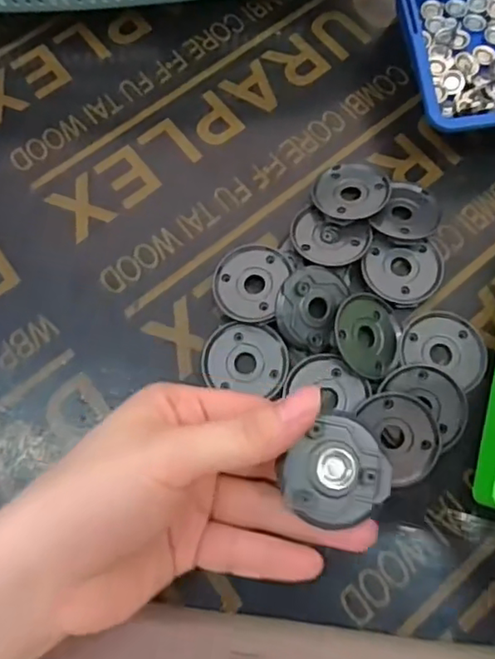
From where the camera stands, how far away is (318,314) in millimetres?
301

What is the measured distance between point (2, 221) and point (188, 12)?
0.591 ft

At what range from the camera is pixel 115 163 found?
0.34m

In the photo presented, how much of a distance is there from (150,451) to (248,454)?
35 millimetres

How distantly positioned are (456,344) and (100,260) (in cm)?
19.4

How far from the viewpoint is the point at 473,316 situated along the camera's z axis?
1.025 feet

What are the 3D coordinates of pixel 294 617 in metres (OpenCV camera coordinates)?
(0.021, 0.125, 0.279)

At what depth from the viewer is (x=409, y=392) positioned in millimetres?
292

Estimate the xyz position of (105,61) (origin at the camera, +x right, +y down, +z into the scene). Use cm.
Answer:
(-9.1, -17.2, 35.7)

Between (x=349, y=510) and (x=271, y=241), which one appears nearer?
(x=349, y=510)

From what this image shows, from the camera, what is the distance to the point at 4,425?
0.987 ft

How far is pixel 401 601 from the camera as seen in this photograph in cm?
28.1

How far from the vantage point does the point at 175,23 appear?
363 millimetres

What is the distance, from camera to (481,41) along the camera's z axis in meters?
0.35

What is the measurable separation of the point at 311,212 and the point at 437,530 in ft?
0.55

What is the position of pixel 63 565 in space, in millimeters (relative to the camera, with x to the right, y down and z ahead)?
(-61, 77, 208)

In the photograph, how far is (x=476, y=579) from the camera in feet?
0.93

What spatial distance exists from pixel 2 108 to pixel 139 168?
0.320ft

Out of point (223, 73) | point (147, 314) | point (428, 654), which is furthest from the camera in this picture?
point (223, 73)

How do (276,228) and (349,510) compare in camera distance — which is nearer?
(349,510)

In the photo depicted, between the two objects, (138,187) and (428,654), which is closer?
(428,654)

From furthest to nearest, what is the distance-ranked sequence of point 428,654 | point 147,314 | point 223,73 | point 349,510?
point 223,73 > point 147,314 > point 428,654 > point 349,510

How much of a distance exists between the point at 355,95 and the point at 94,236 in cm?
18.0
